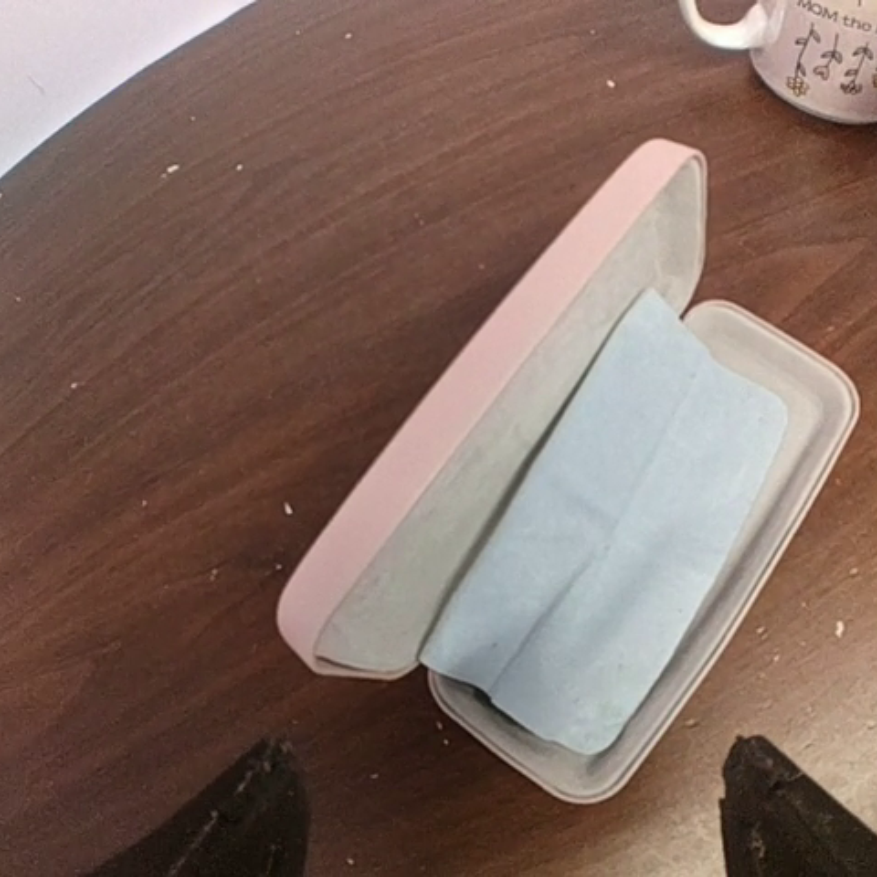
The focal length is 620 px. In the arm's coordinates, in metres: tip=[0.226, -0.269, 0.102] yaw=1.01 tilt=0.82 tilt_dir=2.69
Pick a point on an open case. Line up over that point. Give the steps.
Open case: pixel (488, 375)
Spot straight below the gripper: (546, 740)
Offset right in the image ≈ -0.005 m
Offset up in the image ≈ 0.078 m
Image right, in the arm's axes = (cos(yaw), sin(yaw)) = (cos(1.01), sin(1.01)) = (0.532, 0.847)
Image up, in the arm's axes = (-sin(yaw), cos(yaw)) = (-0.847, 0.532)
Move = offset right · image right + offset up · image up = -0.005 · (0.532, 0.847) + 0.078 · (-0.847, 0.532) = (-0.069, 0.037) m
New position = tip + move = (0.226, -0.269) + (-0.069, 0.037) = (0.157, -0.232) m
Distance to move = √((-0.069)² + 0.037²) = 0.078 m
Lined up before the move (within 0.02 m)? 0.078 ≥ 0.02, so no
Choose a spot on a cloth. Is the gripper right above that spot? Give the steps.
Cloth: pixel (620, 549)
Spot straight below the gripper: (546, 740)
Offset right in the image ≈ 0.023 m
Offset up in the image ≈ 0.057 m
Image right, in the arm's axes = (cos(yaw), sin(yaw)) = (cos(1.01), sin(1.01)) = (0.532, 0.847)
Image up, in the arm's axes = (-sin(yaw), cos(yaw)) = (-0.847, 0.532)
Move = offset right · image right + offset up · image up = 0.023 · (0.532, 0.847) + 0.057 · (-0.847, 0.532) = (-0.036, 0.050) m
New position = tip + move = (0.226, -0.269) + (-0.036, 0.050) = (0.190, -0.219) m
Distance to move = √((-0.036)² + 0.050²) = 0.062 m
Lined up (within 0.02 m)? 0.062 ≥ 0.02, so no
